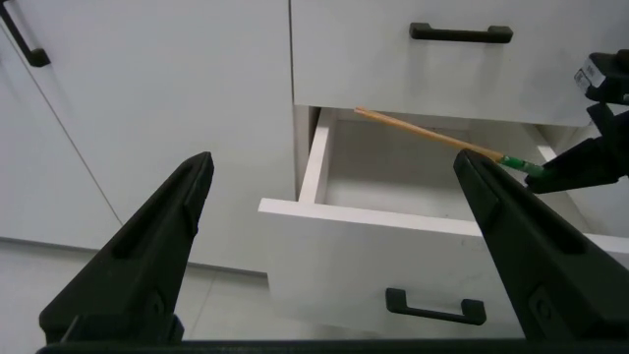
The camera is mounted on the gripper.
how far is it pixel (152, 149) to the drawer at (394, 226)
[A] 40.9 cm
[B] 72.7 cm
A
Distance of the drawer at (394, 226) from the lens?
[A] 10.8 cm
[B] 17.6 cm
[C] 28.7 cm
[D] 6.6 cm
C
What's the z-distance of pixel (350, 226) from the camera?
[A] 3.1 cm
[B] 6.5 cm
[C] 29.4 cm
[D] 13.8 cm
C
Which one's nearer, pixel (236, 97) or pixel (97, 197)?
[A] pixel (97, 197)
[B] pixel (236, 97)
B
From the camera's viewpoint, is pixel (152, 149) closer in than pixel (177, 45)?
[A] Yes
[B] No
B
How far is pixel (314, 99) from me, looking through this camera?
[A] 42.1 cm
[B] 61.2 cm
A
